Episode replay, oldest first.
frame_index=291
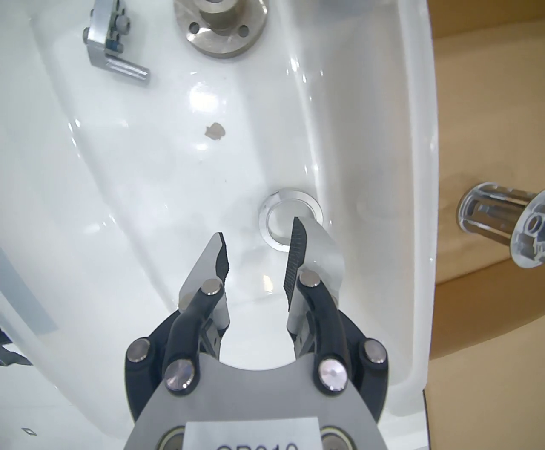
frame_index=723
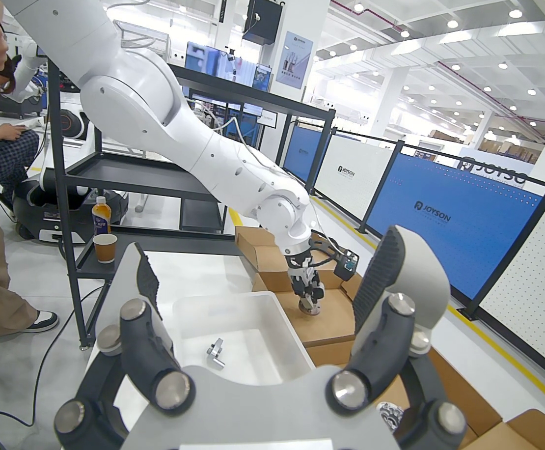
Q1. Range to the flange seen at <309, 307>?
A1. I'd estimate 55.4 centimetres.

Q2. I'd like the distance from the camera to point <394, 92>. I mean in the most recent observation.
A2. Roughly 499.3 centimetres from the viewpoint.

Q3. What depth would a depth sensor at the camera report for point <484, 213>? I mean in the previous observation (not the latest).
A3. 15.8 centimetres or so.

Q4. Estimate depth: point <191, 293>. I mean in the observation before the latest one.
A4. It's about 8.6 centimetres away.

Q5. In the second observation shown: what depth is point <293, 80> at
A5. 224.5 centimetres.

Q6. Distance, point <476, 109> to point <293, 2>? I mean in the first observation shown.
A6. Approximately 15.4 centimetres.

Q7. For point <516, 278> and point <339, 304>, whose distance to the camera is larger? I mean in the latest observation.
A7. Point <516, 278>, it's more distant.

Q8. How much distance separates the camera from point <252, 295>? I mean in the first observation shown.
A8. Depth: 20.5 centimetres.

